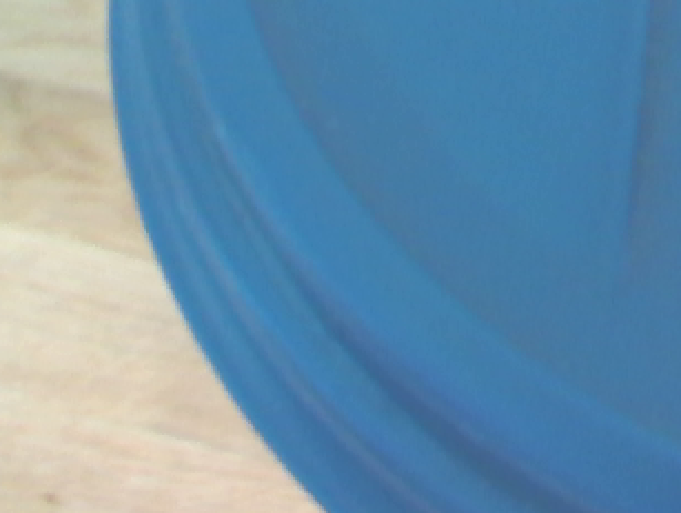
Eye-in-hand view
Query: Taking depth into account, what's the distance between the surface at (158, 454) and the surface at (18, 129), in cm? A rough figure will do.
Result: I get 12cm.
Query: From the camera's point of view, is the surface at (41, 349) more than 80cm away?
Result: No.
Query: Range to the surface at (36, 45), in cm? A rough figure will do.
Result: The depth is 46cm.
